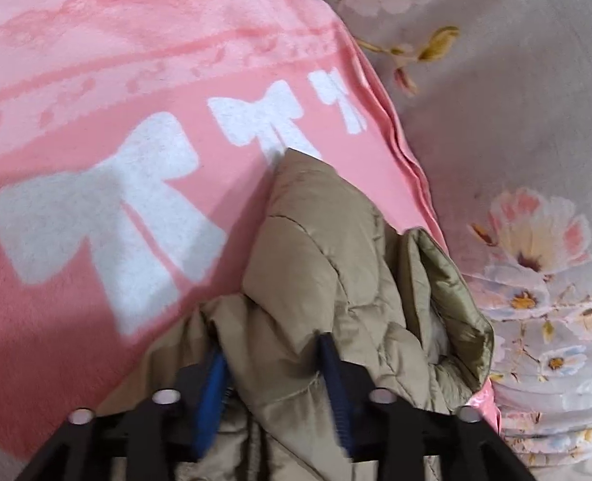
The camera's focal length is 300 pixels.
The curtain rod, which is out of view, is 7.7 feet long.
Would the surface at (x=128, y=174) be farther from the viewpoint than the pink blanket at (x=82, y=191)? Yes.
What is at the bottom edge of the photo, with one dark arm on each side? It is a black robotic gripper.
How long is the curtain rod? The curtain rod is 7.7 feet long.
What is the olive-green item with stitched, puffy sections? It looks like a quilted, padded jacket.
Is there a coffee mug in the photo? No, there isn't.
